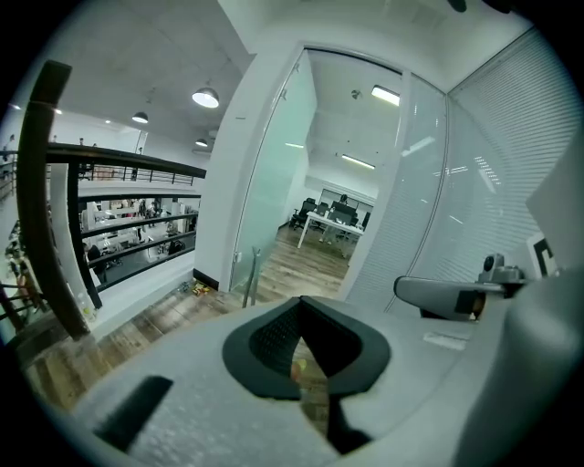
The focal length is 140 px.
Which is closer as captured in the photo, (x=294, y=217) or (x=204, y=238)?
(x=204, y=238)

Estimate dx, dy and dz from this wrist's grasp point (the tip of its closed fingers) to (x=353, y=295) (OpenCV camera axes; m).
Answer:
(0.435, 0.450, 0.857)

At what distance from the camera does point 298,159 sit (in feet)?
5.63

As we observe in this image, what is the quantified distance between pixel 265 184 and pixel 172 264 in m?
1.13

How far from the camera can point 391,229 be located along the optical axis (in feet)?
2.78

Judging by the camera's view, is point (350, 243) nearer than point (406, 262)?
No

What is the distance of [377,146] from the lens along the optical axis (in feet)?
11.43

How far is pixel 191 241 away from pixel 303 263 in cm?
219.5

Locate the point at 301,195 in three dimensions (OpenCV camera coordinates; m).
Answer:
(0.191, -1.299, 4.927)

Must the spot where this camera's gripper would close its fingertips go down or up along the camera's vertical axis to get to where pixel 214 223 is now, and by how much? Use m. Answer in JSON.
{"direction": "up", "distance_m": 0.118}

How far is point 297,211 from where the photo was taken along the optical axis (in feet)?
16.26

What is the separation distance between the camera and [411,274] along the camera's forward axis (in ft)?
2.74

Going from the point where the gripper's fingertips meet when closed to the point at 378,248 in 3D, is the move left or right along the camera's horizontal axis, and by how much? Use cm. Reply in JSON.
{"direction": "right", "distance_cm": 56.6}

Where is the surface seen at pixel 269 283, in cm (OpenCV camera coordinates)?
(-30.2, 59.0, 148.9)

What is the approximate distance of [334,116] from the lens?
291.2cm

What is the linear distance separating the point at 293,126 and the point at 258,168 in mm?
680

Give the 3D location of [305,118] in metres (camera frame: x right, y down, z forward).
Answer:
(0.106, -1.351, 1.372)

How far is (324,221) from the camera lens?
9.361 feet

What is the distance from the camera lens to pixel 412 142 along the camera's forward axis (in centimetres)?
69.0

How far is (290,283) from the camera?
1.62 metres

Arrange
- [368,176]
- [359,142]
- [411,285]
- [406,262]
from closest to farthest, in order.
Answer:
[411,285], [406,262], [359,142], [368,176]

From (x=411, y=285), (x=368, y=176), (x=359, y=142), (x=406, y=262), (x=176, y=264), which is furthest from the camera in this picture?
(x=368, y=176)

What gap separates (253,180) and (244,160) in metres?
0.16

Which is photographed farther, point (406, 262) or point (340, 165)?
point (340, 165)

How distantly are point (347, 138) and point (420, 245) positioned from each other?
4231 mm

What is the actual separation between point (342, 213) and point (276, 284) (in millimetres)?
2291

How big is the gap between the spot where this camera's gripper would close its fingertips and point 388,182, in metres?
0.96
